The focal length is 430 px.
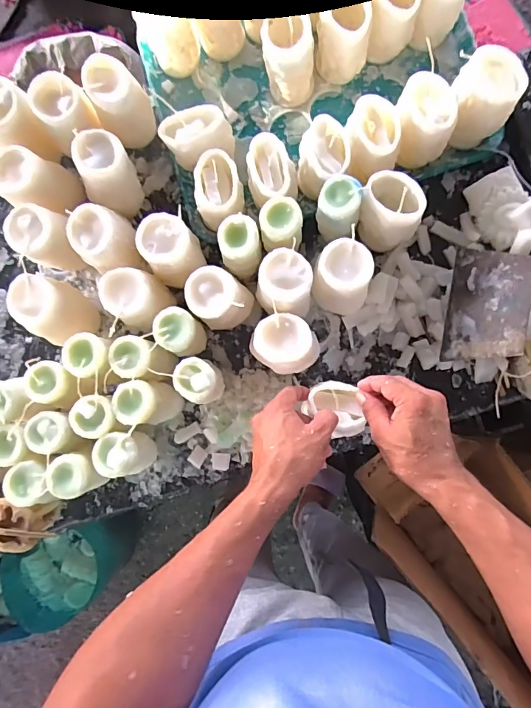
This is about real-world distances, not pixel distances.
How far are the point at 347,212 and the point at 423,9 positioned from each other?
0.917 feet

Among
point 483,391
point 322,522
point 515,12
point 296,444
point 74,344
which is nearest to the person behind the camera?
point 296,444

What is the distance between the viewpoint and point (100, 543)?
1032mm

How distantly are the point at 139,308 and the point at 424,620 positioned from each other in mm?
507

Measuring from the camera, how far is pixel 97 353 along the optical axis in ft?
1.667

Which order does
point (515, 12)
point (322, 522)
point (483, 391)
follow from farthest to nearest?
point (515, 12) → point (322, 522) → point (483, 391)

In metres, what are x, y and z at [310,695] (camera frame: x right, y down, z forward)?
(0.029, 0.219, 0.274)

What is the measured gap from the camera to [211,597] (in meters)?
0.356

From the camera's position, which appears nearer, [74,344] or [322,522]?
[74,344]

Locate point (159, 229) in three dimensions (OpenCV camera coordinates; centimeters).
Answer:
(-12.6, -14.8, 50.9)

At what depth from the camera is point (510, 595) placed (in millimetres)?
360

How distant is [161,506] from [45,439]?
837mm

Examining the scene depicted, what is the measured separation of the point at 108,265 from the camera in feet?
1.736

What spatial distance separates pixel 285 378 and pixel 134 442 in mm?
215

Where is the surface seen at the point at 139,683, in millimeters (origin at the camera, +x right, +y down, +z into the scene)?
(-90, 236, 305)

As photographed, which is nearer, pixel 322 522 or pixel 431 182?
pixel 431 182

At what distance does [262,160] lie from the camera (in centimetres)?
51.6

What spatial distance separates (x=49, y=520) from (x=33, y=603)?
631mm

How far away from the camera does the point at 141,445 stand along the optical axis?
0.524m

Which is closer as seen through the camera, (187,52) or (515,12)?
(187,52)

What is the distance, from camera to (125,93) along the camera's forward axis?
1.705ft

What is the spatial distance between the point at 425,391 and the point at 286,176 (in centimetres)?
29.8

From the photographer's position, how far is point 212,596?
35.6 cm
